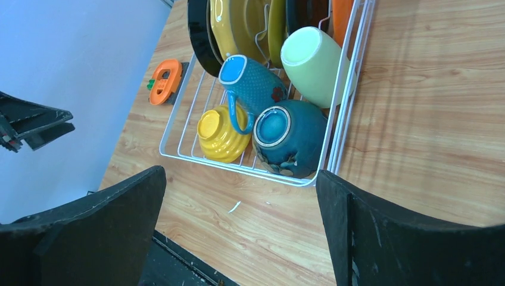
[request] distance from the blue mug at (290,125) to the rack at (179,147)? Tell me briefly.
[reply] 14.1 in
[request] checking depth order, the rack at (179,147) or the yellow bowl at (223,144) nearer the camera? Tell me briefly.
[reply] The yellow bowl is closer to the camera.
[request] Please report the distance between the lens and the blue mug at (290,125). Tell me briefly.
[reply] Depth: 13.1 in.
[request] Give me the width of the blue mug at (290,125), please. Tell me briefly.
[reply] Something like 3.8 in.
